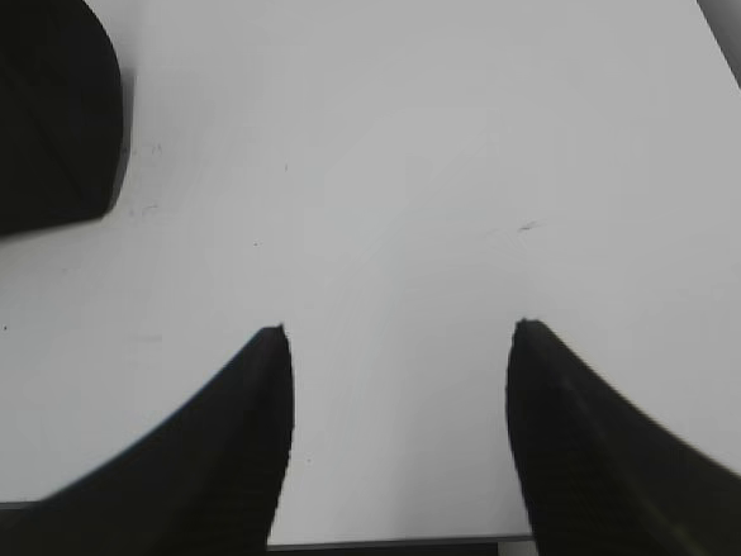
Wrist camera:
From the tips of the fingers, how far forward along the approach axis is the bag at (51, 104)? Tell me briefly. 10.4 in forward.
Can you see if the bag at (51, 104) is left of the fingertips? Yes.
